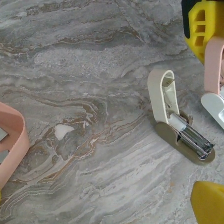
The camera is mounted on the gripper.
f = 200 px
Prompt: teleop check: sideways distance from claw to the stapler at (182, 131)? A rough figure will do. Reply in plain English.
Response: Looks like 90 mm right.

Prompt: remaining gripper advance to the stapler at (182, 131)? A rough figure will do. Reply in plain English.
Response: That'd be 107 mm.

